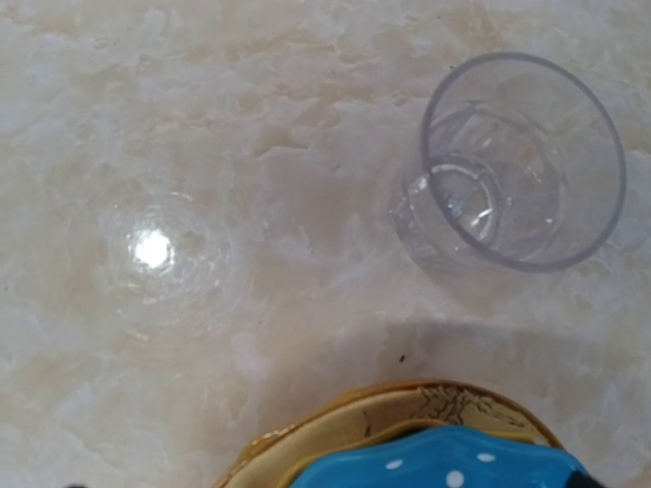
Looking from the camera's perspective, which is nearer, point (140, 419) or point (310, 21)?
point (140, 419)

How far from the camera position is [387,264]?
0.843 ft

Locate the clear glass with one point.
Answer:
(519, 163)

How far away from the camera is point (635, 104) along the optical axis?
0.290m

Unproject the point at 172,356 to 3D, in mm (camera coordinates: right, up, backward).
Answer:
(-70, -53, -239)

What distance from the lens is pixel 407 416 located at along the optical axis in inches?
8.22

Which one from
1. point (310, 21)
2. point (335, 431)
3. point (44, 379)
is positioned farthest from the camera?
point (310, 21)

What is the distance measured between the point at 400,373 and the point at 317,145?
0.122m

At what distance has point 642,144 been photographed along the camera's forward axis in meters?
0.286

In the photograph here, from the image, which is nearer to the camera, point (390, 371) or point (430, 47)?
point (390, 371)

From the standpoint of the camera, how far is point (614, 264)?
10.67 inches

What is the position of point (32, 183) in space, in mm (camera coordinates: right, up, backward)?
(-147, 31, -244)

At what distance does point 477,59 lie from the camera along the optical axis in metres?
0.182

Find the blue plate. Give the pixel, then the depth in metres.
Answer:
(448, 463), 0.194 metres

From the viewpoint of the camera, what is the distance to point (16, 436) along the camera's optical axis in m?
0.224

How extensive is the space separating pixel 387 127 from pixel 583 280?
0.137 metres

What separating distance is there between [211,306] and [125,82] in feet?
0.414

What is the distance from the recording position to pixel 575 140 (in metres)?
0.207

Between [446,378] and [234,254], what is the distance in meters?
0.121
